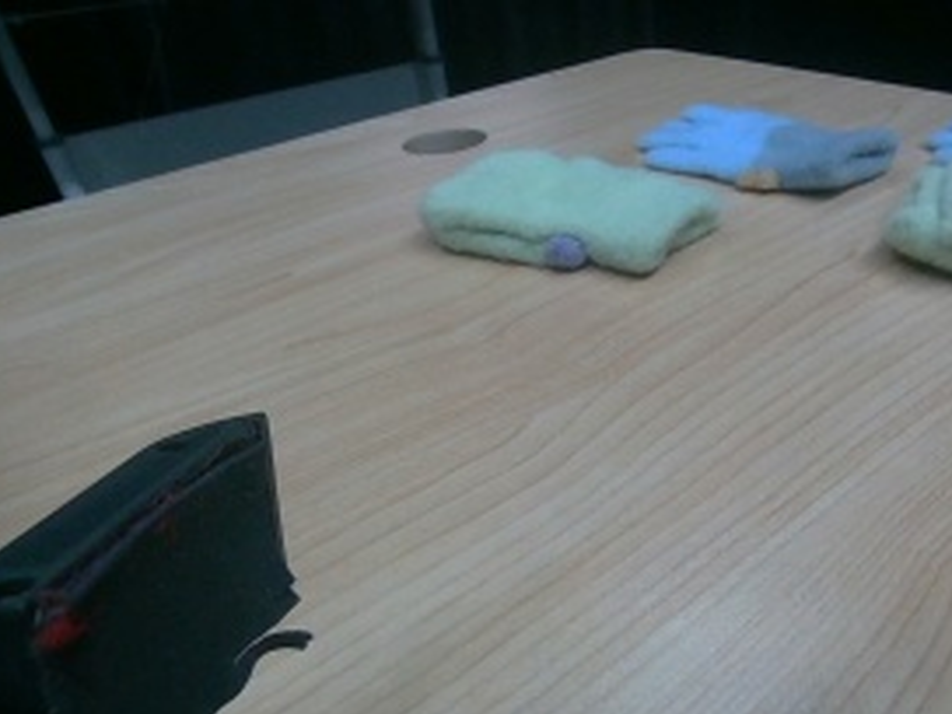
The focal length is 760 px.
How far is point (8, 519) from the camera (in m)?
0.20
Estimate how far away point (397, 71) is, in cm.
165.9
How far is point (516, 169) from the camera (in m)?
0.32
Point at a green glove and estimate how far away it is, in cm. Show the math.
Pixel: (568, 211)
Opposite edges: (426, 194), (710, 230)
Size in pixels = √((710 − 426)² + (230 − 194)²) = 286 px
Actual size ≈ 11.7 cm
Distance = focal length × actual size / size in pixels = 760 × 11.7 / 286 = 31.1 cm
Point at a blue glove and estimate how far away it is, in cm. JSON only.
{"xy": [771, 145], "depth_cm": 36.2}
